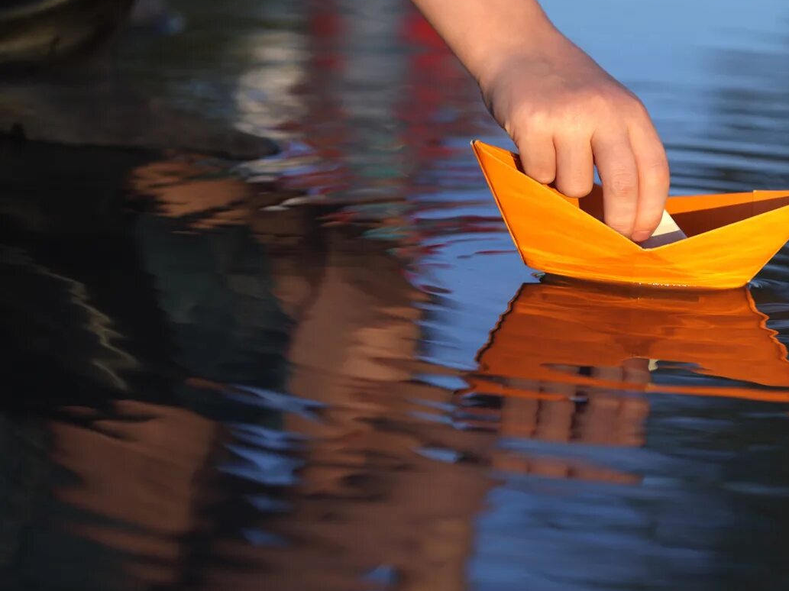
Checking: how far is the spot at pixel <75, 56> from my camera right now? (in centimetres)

150.0 cm

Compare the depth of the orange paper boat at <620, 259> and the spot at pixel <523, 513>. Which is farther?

the orange paper boat at <620, 259>

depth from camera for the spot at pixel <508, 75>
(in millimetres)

1110 mm

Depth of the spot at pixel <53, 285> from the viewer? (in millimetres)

1176 mm

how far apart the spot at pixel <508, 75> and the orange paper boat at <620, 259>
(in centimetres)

12.9 cm

